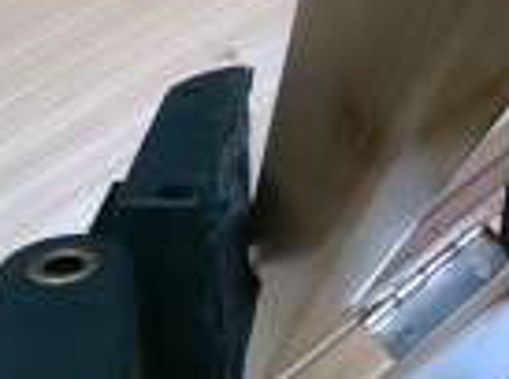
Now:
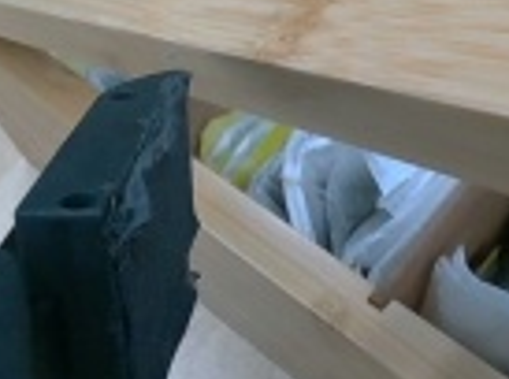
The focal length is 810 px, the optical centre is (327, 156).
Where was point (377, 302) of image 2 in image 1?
out of view
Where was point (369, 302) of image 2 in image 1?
out of view
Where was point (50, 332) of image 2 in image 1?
on the gripper
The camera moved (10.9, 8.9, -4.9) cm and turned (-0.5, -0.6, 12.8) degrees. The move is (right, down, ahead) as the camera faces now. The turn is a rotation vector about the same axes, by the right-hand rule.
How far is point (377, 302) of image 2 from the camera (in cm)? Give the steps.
Match in image 1: out of view, so can't triangulate
Estimated depth: about 15.4 cm
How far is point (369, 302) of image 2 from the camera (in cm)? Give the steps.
Match in image 1: out of view, so can't triangulate
Estimated depth: about 15.5 cm
